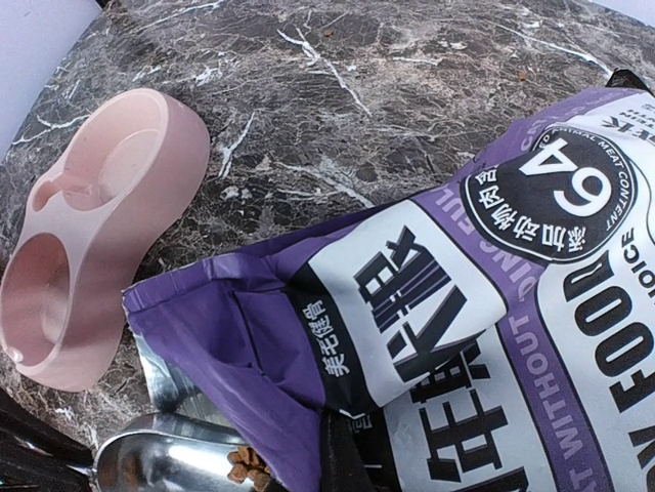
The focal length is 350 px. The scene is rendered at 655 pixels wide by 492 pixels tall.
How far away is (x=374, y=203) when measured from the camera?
0.25 m

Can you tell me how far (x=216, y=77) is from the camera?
0.33m

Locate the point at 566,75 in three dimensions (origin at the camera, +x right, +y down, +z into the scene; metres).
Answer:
(0.239, -0.165, 0.251)

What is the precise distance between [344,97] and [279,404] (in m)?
0.27

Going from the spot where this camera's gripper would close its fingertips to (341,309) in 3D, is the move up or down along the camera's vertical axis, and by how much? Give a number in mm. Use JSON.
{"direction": "up", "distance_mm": 31}

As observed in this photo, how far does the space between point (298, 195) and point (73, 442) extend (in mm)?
218

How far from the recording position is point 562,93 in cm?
24.7

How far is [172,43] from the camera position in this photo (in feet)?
1.24

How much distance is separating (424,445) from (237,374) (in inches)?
2.38

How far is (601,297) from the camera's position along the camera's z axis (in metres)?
0.08

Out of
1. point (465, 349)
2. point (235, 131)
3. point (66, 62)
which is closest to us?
point (465, 349)

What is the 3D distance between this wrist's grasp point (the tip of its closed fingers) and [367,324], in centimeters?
3.5

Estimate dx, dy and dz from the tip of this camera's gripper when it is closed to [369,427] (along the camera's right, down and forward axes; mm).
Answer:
(16, 5, 7)

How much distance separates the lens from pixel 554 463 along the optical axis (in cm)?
7.0

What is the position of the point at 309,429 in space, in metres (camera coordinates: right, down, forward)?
(-0.002, 0.045, 0.078)

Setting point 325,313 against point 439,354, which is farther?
point 325,313

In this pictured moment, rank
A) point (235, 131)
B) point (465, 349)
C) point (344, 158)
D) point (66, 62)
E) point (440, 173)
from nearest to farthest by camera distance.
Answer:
point (465, 349)
point (440, 173)
point (344, 158)
point (235, 131)
point (66, 62)

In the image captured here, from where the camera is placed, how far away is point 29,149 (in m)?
0.39

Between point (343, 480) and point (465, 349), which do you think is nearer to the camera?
point (343, 480)

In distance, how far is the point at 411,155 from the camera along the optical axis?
0.26m

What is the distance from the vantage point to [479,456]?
8.3cm

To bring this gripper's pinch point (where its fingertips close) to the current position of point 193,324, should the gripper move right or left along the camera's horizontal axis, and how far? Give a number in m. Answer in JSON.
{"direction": "left", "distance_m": 0.039}

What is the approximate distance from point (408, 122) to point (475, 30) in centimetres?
14.9

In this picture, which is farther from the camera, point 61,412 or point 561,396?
point 61,412

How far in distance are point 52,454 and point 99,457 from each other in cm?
2.1

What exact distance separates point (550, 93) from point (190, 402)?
13.84 inches

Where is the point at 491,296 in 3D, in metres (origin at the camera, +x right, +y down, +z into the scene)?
(0.051, 0.015, 0.095)
